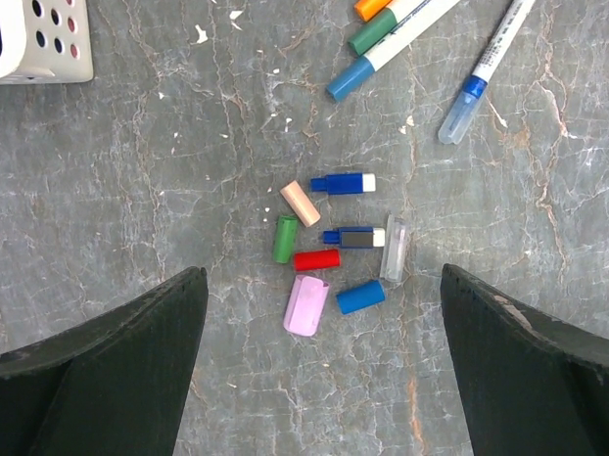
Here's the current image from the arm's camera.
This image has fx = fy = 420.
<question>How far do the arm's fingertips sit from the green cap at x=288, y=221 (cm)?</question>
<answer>13.1 centimetres.</answer>
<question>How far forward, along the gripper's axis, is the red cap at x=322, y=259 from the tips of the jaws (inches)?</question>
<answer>3.2 inches.</answer>
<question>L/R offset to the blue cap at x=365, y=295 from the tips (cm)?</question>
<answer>Right: 2.8 centimetres.</answer>
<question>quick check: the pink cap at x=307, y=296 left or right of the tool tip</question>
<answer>Left.</answer>
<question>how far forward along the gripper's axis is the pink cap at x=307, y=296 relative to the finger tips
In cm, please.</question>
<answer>6.0 centimetres.</answer>
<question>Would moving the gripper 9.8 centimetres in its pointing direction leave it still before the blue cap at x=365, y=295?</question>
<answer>No.</answer>
